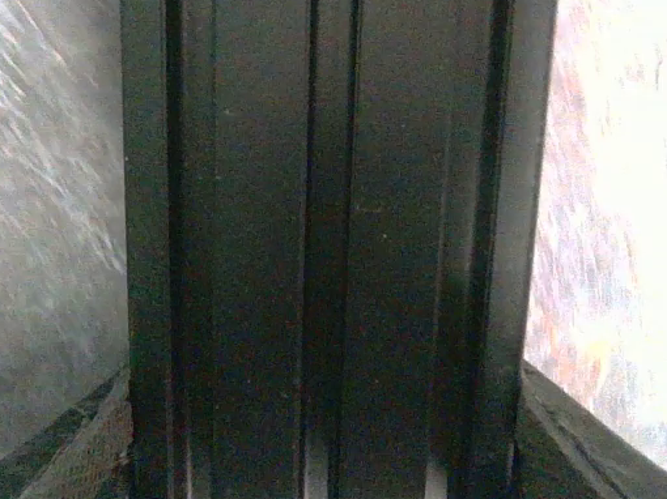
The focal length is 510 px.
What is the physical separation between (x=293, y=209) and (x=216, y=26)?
0.083 feet

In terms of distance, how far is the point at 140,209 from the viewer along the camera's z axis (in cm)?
6.9

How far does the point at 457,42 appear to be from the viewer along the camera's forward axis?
6.8cm

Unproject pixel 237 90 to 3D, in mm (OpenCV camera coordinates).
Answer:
(-12, -21, 65)

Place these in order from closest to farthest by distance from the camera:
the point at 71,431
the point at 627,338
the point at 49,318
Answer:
the point at 71,431, the point at 49,318, the point at 627,338

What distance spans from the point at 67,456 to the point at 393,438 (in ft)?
0.145

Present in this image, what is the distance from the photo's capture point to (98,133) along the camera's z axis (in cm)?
8.9

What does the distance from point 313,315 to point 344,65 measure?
1.43 inches

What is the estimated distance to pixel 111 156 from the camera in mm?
90

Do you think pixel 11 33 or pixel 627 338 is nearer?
pixel 11 33

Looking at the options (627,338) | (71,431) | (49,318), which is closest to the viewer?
(71,431)

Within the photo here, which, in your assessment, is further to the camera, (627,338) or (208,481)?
(627,338)

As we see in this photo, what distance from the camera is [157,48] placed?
6.5cm

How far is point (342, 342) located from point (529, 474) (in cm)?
3.0

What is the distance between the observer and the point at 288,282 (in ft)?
0.233

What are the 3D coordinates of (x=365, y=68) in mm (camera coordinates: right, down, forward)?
(4, -24, 66)

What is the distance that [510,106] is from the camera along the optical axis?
0.224ft

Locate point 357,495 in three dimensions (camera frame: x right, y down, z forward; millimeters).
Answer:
(4, 37, 78)

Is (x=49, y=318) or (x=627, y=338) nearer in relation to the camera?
(x=49, y=318)

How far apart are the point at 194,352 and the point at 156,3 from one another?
0.049 m

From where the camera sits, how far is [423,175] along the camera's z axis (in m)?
0.069

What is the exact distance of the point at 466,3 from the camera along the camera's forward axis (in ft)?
0.220
